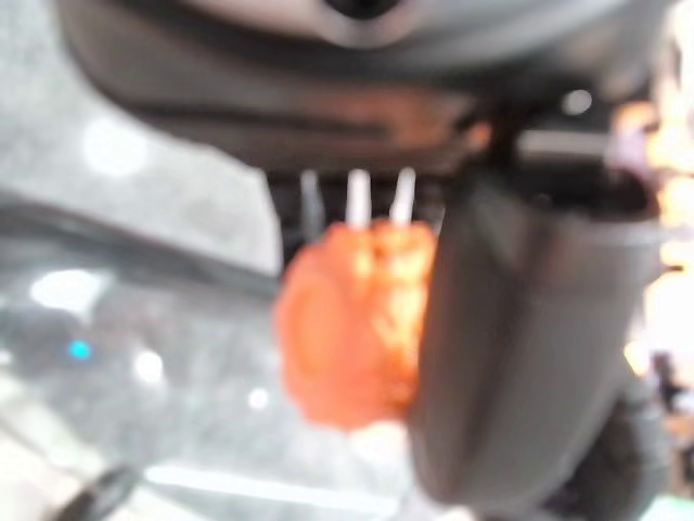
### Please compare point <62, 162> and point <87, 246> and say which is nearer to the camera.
Point <87, 246>

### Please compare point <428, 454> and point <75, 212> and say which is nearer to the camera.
Point <428, 454>

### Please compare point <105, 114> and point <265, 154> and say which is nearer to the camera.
Point <265, 154>

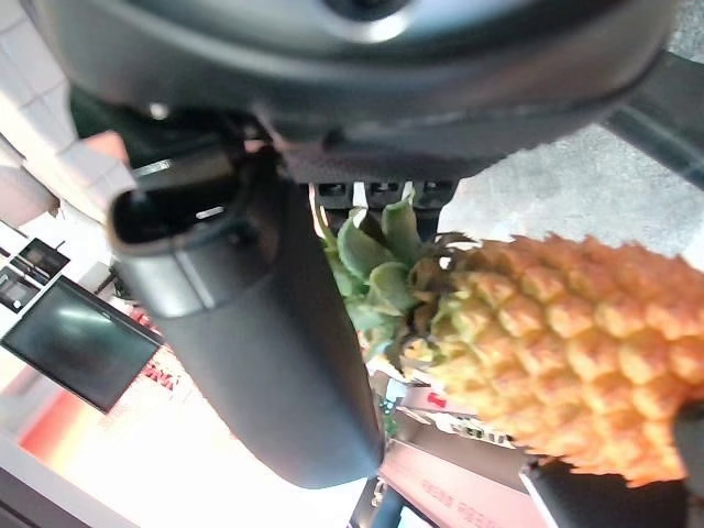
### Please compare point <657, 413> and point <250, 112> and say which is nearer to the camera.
Point <250, 112>

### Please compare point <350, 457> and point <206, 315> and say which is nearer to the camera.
Point <206, 315>

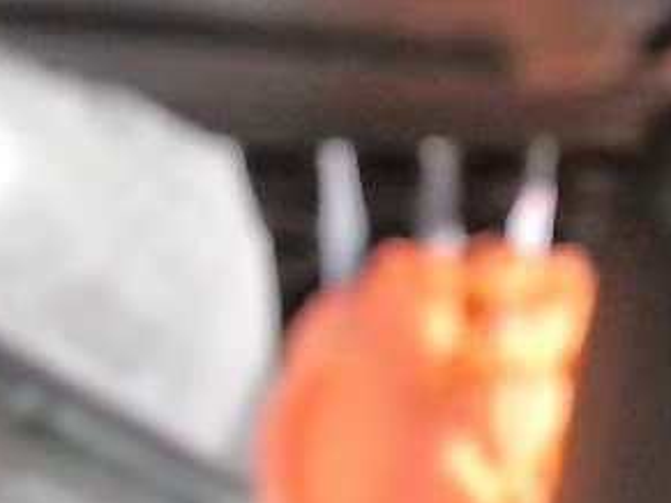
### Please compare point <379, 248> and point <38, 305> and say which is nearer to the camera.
Point <379, 248>

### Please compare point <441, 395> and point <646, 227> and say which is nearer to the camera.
Point <646, 227>

